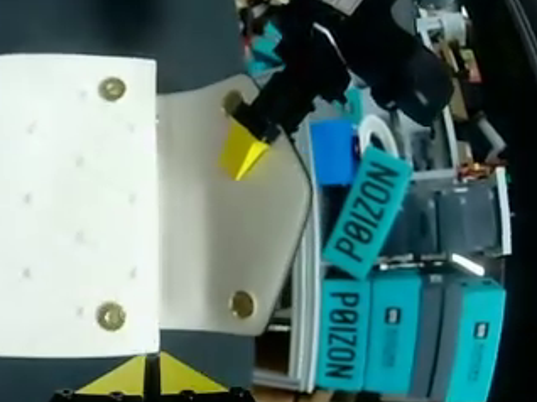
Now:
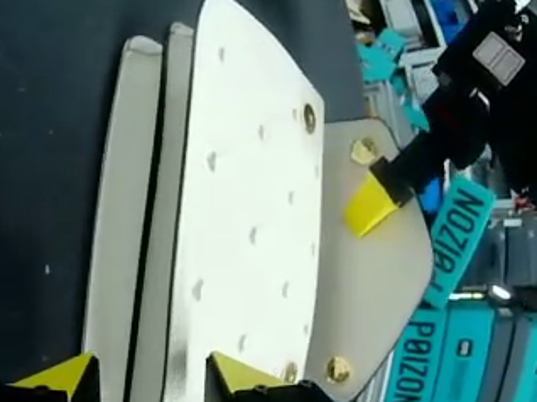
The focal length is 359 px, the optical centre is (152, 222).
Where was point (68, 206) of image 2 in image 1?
out of view
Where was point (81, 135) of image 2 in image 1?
out of view
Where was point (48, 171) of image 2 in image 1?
out of view
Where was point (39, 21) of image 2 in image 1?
out of view
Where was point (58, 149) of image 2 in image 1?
out of view
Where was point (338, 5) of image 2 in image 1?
out of view
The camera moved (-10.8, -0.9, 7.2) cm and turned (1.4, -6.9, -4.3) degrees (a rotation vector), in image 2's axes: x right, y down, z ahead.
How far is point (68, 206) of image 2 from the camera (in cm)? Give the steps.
Match in image 1: out of view, so can't triangulate
Depth by eye ≈ 15.2 cm
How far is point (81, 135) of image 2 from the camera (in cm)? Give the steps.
Match in image 1: out of view, so can't triangulate
Depth by eye ≈ 15.8 cm
